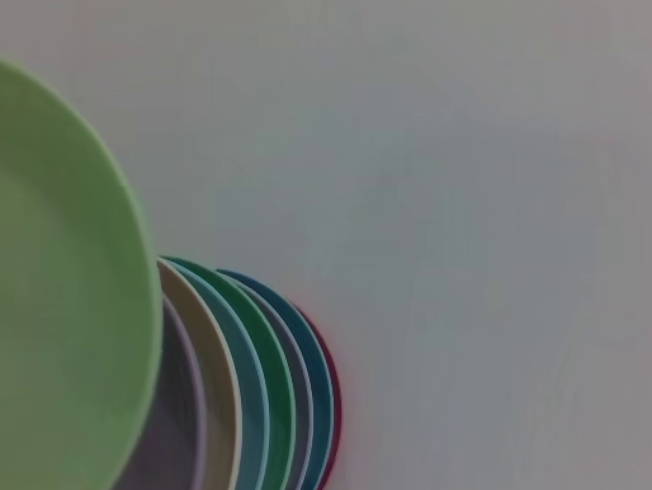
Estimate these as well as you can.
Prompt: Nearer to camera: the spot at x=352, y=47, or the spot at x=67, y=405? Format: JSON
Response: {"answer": "spot at x=67, y=405"}

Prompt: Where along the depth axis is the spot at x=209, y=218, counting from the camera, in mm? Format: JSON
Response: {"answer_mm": 601}

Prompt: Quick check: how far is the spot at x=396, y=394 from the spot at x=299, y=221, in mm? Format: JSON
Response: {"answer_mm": 146}

